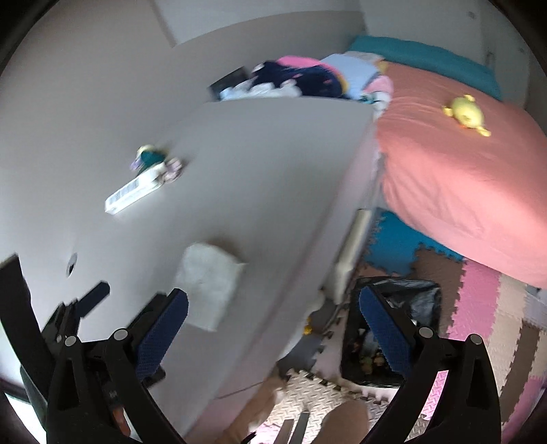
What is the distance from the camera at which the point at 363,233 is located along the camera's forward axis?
53.0 centimetres

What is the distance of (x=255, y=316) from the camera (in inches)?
6.93

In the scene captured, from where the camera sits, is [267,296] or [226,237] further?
[226,237]

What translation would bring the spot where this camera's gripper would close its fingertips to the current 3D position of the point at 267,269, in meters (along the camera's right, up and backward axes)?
(-0.006, -0.001, -0.068)

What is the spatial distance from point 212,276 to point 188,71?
588 mm

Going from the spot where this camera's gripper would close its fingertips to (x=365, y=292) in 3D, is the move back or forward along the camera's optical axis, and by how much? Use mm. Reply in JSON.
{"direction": "back", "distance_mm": 28}

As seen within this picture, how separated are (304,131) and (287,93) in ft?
0.917

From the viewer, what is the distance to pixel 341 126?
28.2 centimetres

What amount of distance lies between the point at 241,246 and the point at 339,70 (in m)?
0.890

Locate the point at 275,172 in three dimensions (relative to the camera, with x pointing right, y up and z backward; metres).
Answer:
(0.003, 0.073, -0.263)

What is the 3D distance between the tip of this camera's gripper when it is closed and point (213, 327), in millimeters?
90

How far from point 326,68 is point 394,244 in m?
0.808

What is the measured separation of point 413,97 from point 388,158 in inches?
20.33

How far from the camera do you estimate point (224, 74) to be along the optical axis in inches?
20.98

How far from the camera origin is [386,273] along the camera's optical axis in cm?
83.0

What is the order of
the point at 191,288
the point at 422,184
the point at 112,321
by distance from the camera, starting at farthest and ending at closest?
the point at 422,184, the point at 112,321, the point at 191,288

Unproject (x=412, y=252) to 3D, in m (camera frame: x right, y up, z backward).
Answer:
(0.663, -0.104, -0.831)

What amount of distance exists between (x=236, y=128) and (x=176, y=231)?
227mm

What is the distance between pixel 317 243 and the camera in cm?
21.7

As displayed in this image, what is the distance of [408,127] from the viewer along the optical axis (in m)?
0.615

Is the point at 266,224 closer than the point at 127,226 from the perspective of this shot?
Yes

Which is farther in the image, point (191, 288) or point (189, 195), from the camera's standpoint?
point (189, 195)

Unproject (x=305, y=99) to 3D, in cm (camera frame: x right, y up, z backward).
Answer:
(6.6, 25.9, -35.7)

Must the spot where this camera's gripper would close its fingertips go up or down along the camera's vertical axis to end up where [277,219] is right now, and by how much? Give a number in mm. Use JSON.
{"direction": "up", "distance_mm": 48}

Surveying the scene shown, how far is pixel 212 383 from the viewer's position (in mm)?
150

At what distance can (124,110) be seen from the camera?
0.353 m

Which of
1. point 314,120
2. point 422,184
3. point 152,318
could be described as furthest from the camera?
point 422,184
